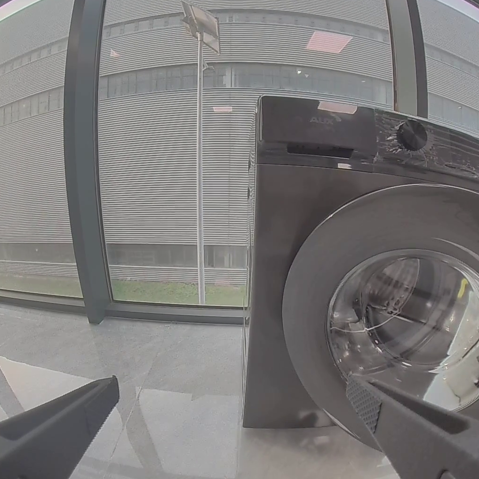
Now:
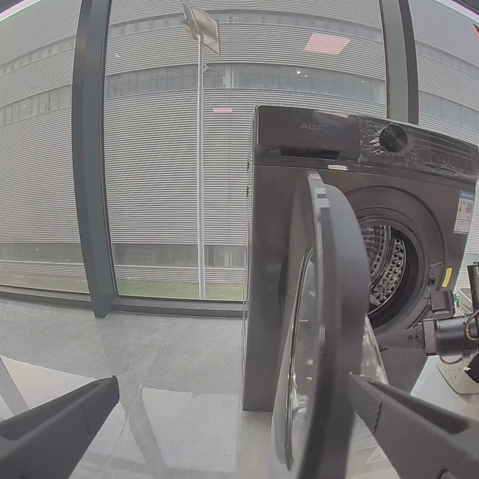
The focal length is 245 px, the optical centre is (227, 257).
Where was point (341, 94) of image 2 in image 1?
[347, 91]
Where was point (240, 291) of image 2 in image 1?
[241, 292]
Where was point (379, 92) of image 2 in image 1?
[380, 92]
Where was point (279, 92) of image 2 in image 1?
[282, 89]
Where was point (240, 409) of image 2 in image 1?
[240, 424]
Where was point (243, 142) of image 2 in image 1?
[243, 142]
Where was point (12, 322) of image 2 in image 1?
[6, 327]
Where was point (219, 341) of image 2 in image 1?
[218, 349]
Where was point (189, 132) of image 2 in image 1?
[188, 132]
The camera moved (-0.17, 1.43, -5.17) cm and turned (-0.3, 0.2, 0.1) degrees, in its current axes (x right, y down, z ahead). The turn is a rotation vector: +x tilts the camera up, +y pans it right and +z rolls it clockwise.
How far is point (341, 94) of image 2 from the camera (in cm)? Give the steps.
Same point in image 1: (347, 91)
Lens distortion: too large to triangulate
Depth ≈ 94.1 cm
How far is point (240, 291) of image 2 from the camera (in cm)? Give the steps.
Same point in image 1: (241, 292)
Lens distortion: small
With the camera's turn undone = (241, 292) rotated by (0.3, -0.2, -0.1) degrees = (240, 291)
Disparity in x = 240 - 240 = 0 px, too small to triangulate
Depth ≈ 126.9 cm
